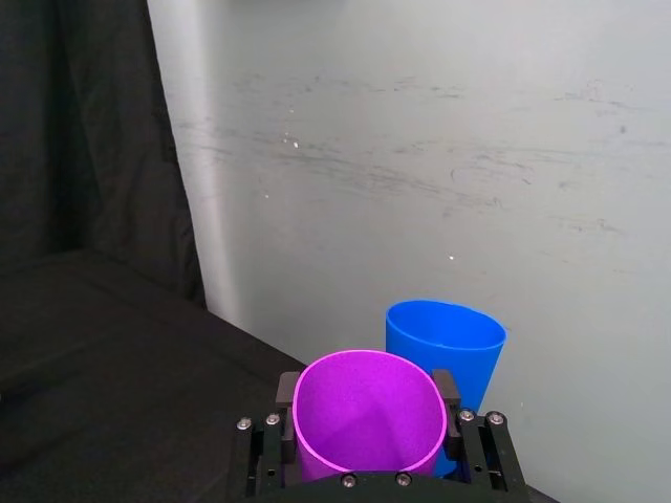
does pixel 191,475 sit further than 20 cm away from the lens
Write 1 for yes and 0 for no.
1
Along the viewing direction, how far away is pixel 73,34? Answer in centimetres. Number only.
69.1
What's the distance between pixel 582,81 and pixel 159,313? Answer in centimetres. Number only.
59.9
